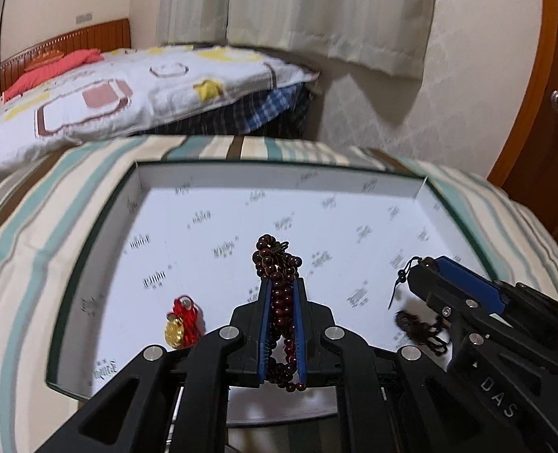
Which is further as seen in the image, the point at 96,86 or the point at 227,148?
the point at 96,86

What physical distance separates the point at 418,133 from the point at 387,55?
0.943ft

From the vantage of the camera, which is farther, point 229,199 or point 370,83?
point 370,83

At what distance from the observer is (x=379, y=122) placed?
77.2cm

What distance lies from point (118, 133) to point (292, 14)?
682mm

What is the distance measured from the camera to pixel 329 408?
112 millimetres

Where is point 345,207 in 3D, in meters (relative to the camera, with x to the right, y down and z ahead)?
(0.068, -0.020, 0.247)

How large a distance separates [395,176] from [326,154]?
0.099m

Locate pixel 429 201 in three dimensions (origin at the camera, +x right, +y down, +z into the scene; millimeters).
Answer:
(179, -30, 253)

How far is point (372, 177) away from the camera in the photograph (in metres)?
0.255

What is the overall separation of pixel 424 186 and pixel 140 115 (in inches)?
22.26

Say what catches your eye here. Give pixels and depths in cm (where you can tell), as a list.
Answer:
- dark red bead string (278,270)
- white tray (219,191): 24.0 cm

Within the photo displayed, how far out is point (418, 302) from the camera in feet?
0.563

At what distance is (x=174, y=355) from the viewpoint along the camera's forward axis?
0.227 ft

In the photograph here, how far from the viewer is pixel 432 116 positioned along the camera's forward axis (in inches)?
24.76

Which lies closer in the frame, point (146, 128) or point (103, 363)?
point (103, 363)

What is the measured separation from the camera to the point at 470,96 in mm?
502

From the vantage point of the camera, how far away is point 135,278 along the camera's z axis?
158 mm
